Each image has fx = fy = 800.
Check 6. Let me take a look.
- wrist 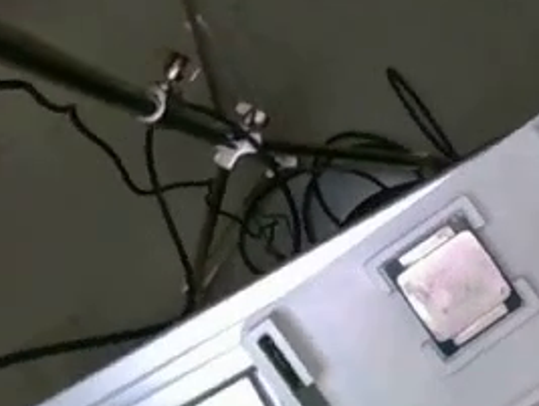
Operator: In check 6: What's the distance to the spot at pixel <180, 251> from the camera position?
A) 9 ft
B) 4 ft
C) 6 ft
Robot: B)
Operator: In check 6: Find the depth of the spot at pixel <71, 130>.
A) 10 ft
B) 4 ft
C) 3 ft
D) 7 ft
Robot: B)
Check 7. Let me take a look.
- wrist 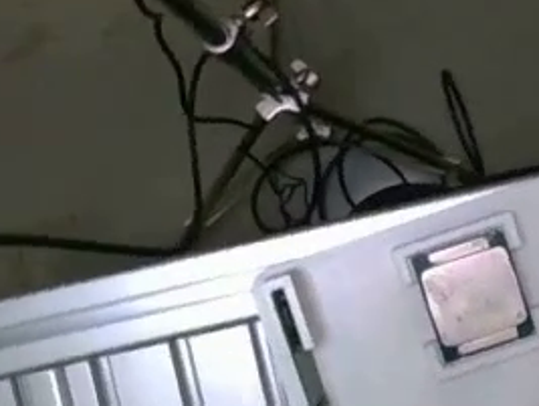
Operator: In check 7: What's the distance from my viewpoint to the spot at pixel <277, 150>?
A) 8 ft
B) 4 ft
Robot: B)
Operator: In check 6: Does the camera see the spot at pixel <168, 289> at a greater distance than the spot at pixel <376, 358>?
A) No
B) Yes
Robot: B)
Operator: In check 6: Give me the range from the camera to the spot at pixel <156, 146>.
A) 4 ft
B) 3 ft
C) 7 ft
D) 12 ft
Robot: A)
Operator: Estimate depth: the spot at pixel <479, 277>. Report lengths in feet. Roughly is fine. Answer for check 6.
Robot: 1 ft
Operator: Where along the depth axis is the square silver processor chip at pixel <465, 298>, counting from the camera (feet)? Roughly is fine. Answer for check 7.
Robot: 1 ft
